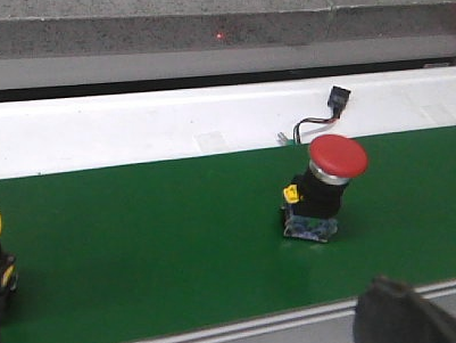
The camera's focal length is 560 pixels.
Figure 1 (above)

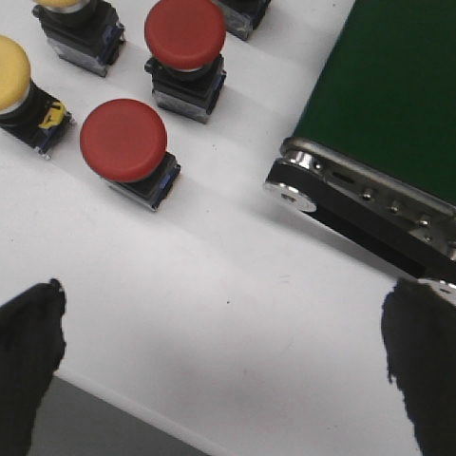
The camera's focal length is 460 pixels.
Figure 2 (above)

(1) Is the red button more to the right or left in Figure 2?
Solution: left
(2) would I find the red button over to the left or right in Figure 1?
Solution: right
